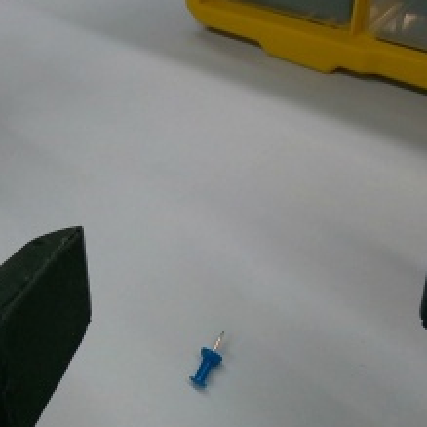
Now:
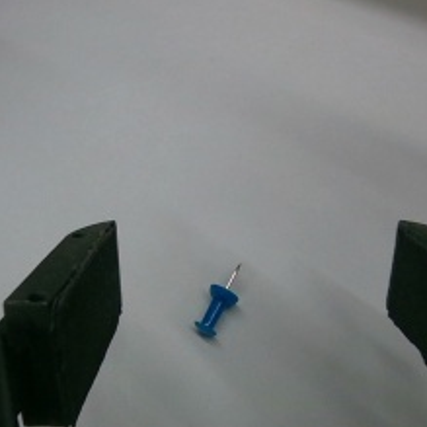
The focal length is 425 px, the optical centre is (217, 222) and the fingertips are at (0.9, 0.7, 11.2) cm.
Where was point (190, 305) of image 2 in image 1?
[185, 363]
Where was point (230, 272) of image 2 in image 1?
[215, 338]
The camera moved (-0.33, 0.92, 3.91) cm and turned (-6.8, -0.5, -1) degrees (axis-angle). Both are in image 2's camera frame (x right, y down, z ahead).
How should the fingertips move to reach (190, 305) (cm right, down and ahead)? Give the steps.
Same point in image 1: (185, 363)
Lens distortion: small
With the camera's turn undone = (185, 363) rotated by (6.8, 0.5, 1) degrees = (188, 308)
Parallax in y = 308 - 305 = 3 px, too small to triangulate
Depth ≈ 12.6 cm
Right of the camera = (x - centre x) * depth / focal length = (190 - 217) * 12.6 / 425 = -0.8 cm
Down from the camera = (y - centre y) * depth / focal length = (305 - 222) * 12.6 / 425 = 2.5 cm
Offset = (right, down, depth) - fingertips = (-0.8, 2.5, 12.6) - (0.9, 0.7, 11.2) = (-1.7, 1.8, 1.4) cm
Between the fingers? no
